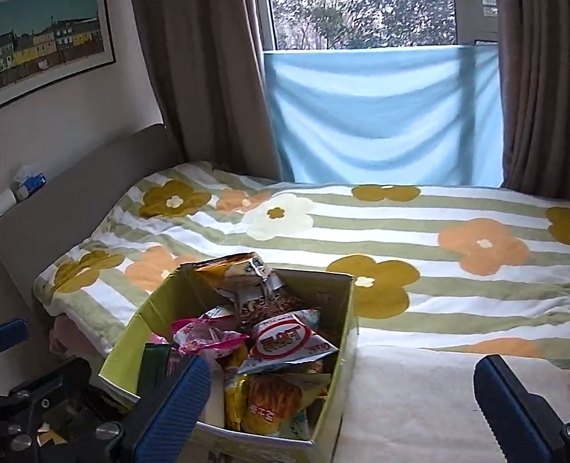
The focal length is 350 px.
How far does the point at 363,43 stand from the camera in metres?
1.368

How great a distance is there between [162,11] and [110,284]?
4.427 ft

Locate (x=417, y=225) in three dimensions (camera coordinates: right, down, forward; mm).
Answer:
(423, -25, 1053)

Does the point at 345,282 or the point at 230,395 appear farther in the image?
the point at 345,282

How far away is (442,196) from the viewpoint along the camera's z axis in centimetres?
115.5

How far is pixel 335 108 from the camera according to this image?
59.33 inches

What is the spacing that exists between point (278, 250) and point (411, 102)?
2.908 feet

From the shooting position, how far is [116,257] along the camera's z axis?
1.050 m

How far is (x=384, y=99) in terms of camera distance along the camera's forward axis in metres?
1.404

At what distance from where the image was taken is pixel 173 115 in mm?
1625

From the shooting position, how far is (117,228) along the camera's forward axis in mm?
1247

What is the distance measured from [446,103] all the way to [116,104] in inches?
58.39

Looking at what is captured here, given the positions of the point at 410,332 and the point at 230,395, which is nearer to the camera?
the point at 230,395

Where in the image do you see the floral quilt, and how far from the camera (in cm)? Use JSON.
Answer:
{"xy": [451, 240], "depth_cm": 95.2}

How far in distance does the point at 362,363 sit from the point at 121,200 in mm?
1258

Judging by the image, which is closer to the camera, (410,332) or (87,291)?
(410,332)

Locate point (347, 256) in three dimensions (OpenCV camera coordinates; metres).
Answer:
(0.183, 0.073, 0.996)

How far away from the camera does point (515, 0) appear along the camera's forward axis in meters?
0.826
